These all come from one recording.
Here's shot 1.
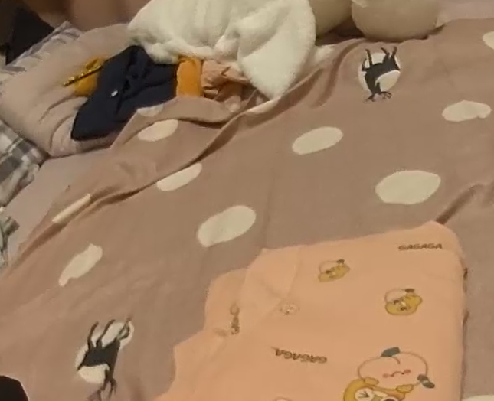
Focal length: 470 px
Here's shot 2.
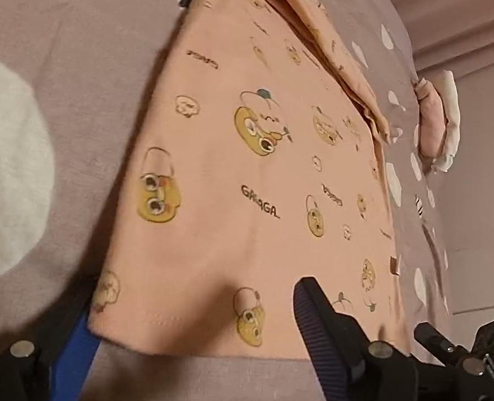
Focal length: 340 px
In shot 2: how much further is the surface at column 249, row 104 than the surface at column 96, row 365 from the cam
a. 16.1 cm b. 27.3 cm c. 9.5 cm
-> c. 9.5 cm
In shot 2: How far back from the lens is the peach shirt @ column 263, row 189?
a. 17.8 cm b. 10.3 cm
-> a. 17.8 cm
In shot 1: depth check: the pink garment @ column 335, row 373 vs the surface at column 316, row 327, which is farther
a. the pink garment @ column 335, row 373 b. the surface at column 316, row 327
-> b. the surface at column 316, row 327
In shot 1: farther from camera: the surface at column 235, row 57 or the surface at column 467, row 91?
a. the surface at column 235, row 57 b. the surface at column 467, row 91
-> a. the surface at column 235, row 57
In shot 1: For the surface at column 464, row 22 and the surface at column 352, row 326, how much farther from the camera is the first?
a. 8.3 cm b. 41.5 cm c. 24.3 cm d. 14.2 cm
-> b. 41.5 cm
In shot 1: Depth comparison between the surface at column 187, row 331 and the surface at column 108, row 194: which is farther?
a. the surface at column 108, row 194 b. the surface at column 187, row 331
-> a. the surface at column 108, row 194
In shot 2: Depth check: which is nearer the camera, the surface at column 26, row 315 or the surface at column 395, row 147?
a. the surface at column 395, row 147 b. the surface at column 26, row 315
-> b. the surface at column 26, row 315
